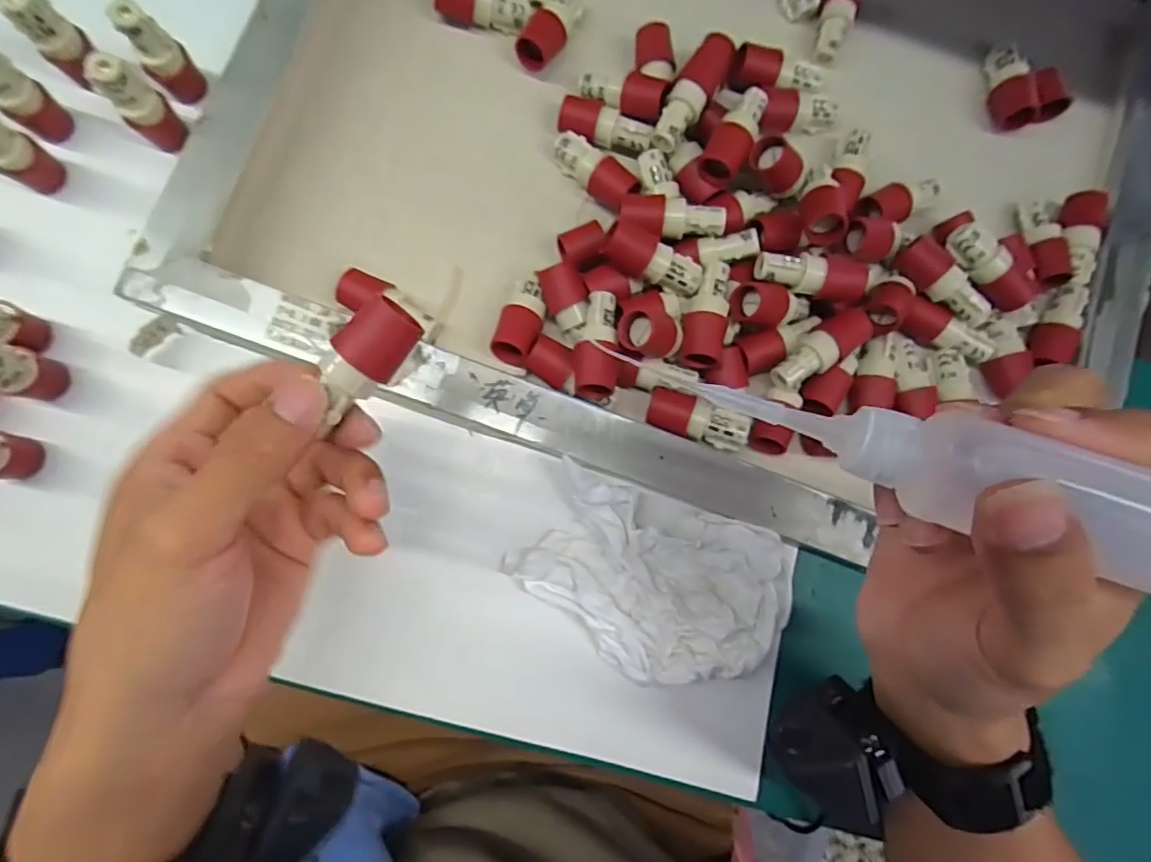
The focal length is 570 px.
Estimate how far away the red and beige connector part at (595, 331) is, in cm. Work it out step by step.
Edge pixels: (597, 291), (597, 402)
True size ≈ 5.6 cm
Size in the image = 402 - 291 = 111 px
Distance = focal length × true size / size in the image = 570 × 5.6 / 111 = 28.8 cm
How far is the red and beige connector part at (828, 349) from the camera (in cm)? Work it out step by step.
Edge pixels: (774, 383), (867, 315)
True size ≈ 6.1 cm
Size in the image = √((867 - 774)² + (383 - 315)²) = 115 px
Distance = focal length × true size / size in the image = 570 × 6.1 / 115 = 30.2 cm
